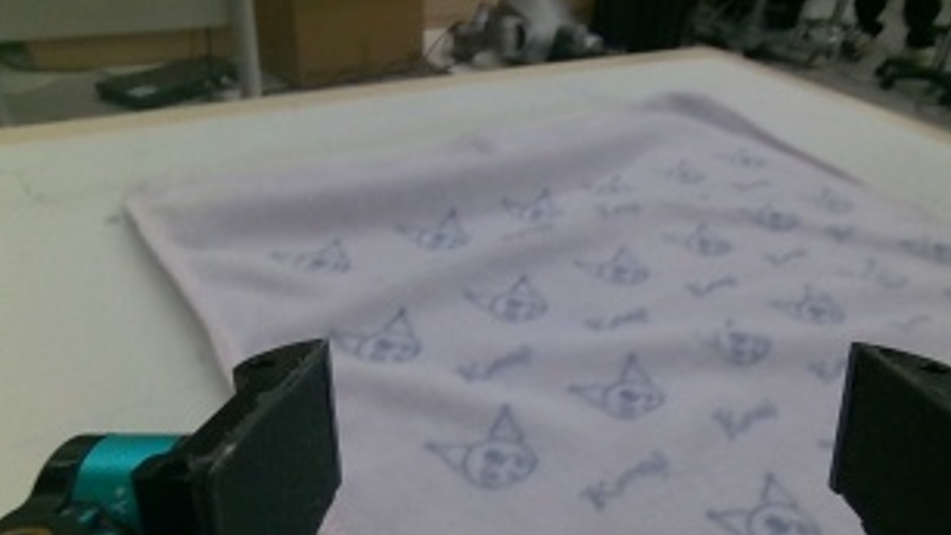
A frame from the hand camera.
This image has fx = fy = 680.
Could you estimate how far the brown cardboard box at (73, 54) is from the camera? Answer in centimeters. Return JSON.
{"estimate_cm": 202.7}
